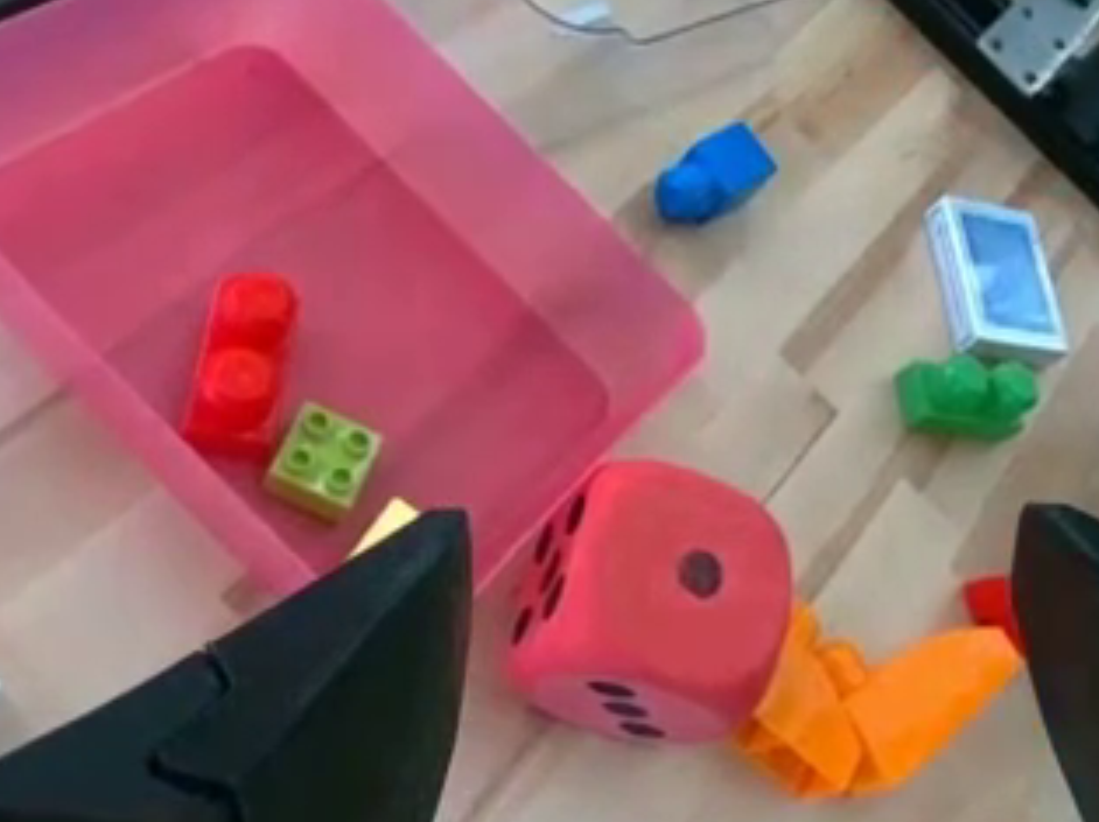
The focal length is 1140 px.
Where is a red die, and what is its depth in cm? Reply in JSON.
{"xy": [659, 592], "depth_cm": 38.3}
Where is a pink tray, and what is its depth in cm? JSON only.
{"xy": [208, 120], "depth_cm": 47.8}
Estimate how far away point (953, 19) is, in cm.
72.3
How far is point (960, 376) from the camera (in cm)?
56.1
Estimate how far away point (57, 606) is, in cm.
37.4
